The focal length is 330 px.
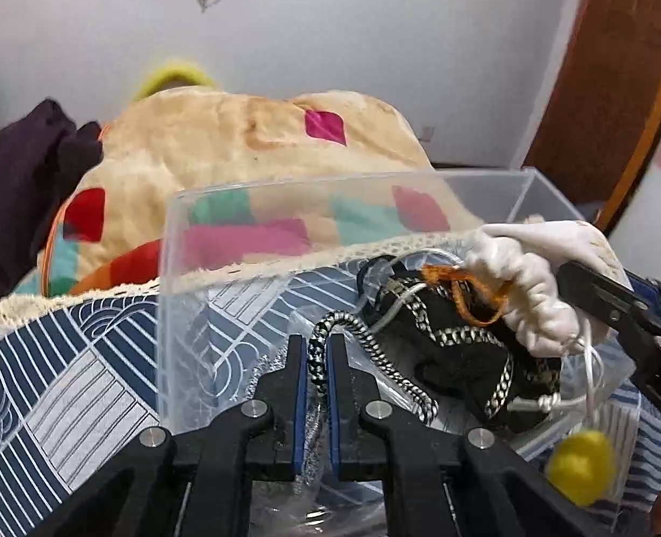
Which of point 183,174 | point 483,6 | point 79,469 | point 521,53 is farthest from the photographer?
point 521,53

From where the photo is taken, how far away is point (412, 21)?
1.155m

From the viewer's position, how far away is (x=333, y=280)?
0.216 m

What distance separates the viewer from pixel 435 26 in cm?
119.6

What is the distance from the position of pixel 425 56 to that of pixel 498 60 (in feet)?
1.688

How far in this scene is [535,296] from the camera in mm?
127

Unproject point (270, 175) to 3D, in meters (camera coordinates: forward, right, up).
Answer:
(0.485, -0.092, 0.142)

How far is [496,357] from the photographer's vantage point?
0.140 metres

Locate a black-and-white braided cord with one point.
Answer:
(372,344)

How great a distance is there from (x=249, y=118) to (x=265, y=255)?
17.84 inches

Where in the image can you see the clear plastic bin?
[264, 215]

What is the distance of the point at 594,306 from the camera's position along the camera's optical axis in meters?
0.110

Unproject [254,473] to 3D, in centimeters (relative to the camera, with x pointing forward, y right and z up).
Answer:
(6.5, -1.7, -4.8)

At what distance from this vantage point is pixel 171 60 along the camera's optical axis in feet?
3.243

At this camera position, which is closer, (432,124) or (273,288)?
(273,288)

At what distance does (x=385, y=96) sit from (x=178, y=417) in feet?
5.366

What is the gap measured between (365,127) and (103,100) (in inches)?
43.94

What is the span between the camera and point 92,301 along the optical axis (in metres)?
0.188

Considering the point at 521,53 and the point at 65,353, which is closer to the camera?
the point at 65,353
